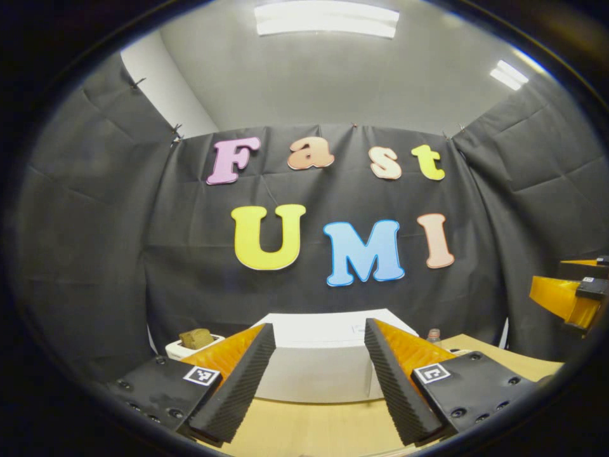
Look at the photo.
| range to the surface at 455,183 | 990 mm |
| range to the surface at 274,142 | 1158 mm |
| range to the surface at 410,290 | 826 mm |
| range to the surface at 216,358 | 82 mm |
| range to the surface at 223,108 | 2135 mm |
